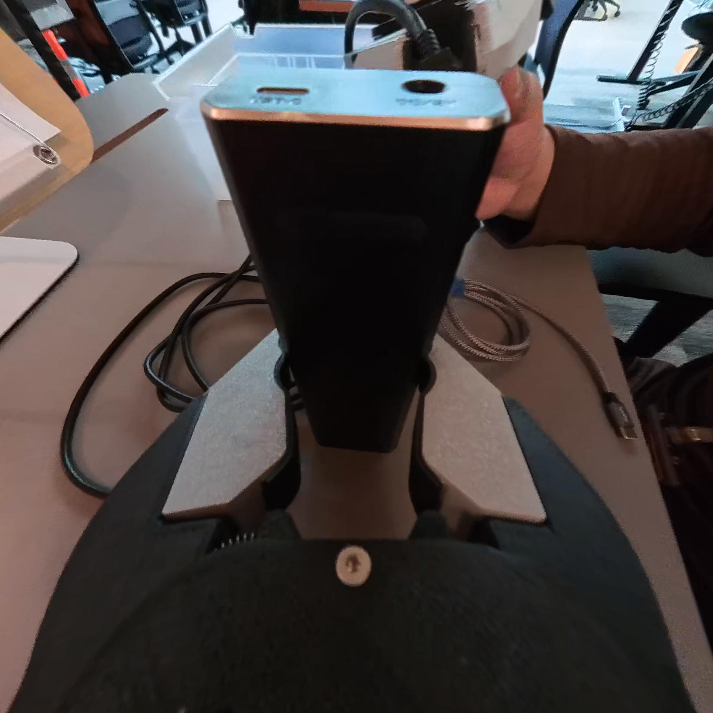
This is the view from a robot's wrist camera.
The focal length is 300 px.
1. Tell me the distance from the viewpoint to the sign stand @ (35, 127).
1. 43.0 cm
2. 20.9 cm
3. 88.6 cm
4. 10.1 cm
2.
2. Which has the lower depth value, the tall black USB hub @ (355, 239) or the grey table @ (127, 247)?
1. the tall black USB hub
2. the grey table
1.
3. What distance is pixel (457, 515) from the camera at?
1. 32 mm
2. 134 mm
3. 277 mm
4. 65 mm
4.
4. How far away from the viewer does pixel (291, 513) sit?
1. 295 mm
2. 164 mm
2.
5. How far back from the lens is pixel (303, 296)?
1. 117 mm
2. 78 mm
2.
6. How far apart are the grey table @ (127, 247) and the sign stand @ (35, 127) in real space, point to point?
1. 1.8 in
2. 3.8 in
2.
